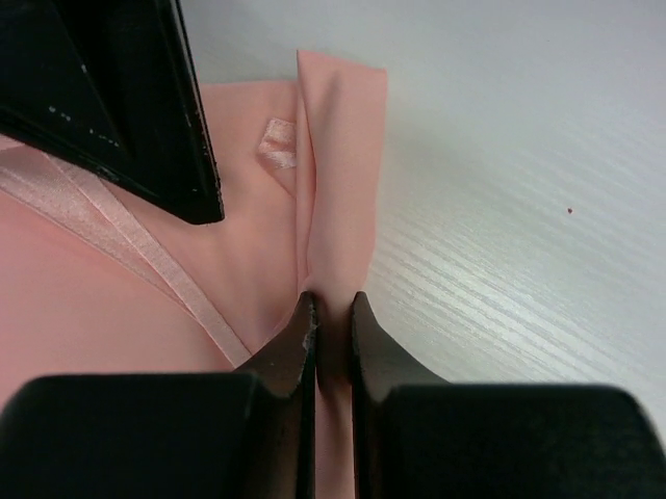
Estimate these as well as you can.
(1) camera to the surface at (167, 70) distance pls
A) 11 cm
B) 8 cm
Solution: A) 11 cm
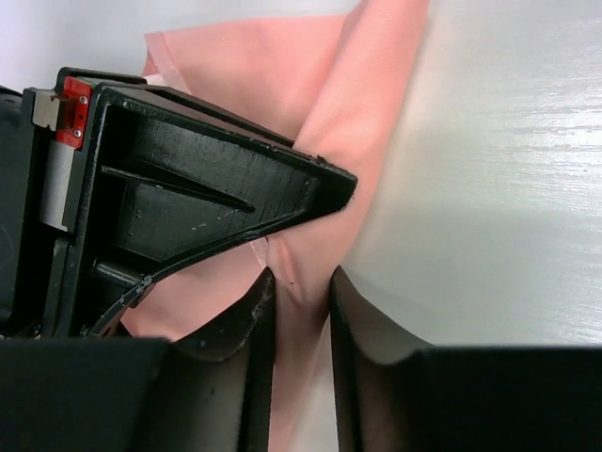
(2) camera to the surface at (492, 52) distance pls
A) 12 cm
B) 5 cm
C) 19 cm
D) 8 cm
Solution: A) 12 cm
